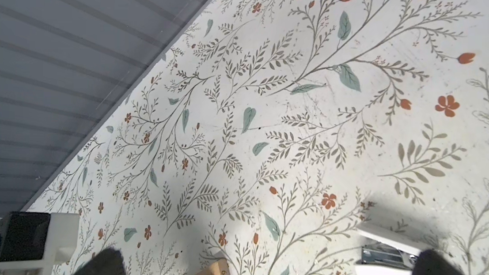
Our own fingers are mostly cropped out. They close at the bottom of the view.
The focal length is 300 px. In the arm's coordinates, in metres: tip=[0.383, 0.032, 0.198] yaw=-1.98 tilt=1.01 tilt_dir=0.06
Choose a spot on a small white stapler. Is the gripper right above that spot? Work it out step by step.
Small white stapler: at (388, 263)
Going straight down, the gripper lands at: (395, 241)
Gap right in the image ≈ -0.008 m
Gap up in the image ≈ -0.014 m
Image right, in the arm's axes = (cos(yaw), sin(yaw)) = (cos(-1.98), sin(-1.98)) = (-0.398, -0.917)
Image up, in the arm's axes = (-sin(yaw), cos(yaw)) = (0.917, -0.398)
Move = gap right * image right + gap up * image up = -0.008 * (-0.398, -0.917) + (-0.014) * (0.917, -0.398) = (-0.010, 0.013) m
New position = tip + move = (0.383, 0.032) + (-0.010, 0.013) = (0.373, 0.045) m
Length of the move = sqrt((-0.010)^2 + 0.013^2) = 0.016 m
Lined up (within 0.02 m)? 0.016 < 0.02, so yes
